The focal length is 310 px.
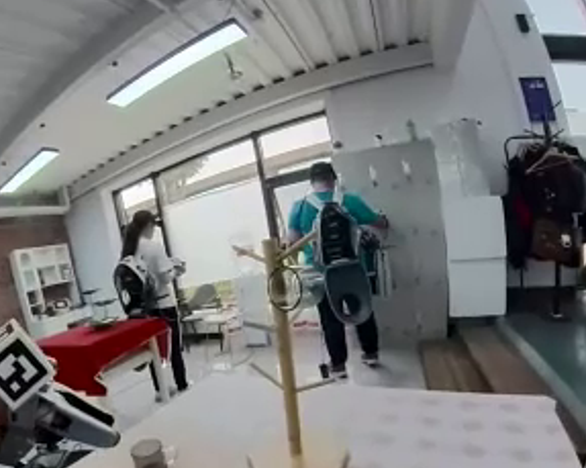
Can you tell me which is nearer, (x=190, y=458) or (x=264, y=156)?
(x=190, y=458)

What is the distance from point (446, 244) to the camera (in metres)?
2.877

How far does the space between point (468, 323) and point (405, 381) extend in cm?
103.7

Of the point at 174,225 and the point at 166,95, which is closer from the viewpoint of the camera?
the point at 166,95

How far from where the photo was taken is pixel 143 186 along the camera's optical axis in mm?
4525

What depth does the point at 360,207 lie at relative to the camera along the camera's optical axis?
2457 millimetres

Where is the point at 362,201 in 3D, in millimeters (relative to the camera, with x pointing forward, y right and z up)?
(2493, 522, 252)

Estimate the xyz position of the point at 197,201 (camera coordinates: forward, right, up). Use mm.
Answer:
(4289, -1297, 492)

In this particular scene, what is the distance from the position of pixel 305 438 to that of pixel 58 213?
18.942ft

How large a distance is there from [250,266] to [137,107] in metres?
2.231

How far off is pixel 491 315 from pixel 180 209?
3901mm

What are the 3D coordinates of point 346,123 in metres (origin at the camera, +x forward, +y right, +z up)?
(3.444, 0.567, 1.152)

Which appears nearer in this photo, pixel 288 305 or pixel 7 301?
pixel 288 305

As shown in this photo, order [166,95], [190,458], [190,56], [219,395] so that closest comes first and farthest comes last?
[190,458], [219,395], [190,56], [166,95]

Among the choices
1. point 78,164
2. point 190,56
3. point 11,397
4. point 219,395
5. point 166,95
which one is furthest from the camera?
point 78,164

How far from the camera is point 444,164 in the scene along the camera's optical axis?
2948 millimetres

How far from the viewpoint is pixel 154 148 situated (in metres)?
4.135

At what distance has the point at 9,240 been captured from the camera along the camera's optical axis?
3646mm

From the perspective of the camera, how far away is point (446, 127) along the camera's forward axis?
296.7 centimetres

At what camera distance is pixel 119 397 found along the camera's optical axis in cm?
221.0

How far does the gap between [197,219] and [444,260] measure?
3.049 metres

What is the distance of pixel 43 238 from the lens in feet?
13.849

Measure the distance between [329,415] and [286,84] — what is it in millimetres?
3686
